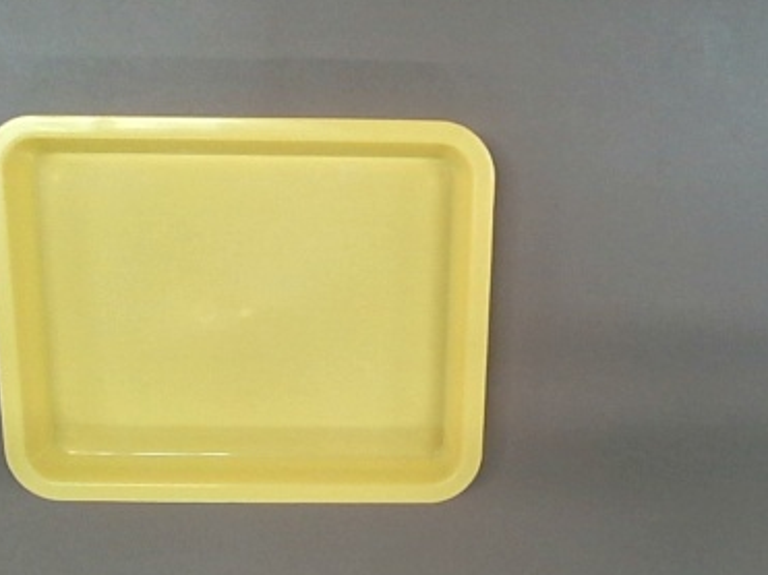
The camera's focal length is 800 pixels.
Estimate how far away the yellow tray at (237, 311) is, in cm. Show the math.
Actual span ≈ 26.5 cm
Edge pixels: (235, 502), (238, 119)
Span in the image = √((238 − 235)² + (502 − 119)²) = 383 px
Distance from the camera = focal length × actual span / span in the image = 800 × 26.5 / 383 = 55.4 cm
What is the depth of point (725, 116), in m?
0.546
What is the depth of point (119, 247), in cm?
55.5
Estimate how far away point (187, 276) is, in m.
0.560
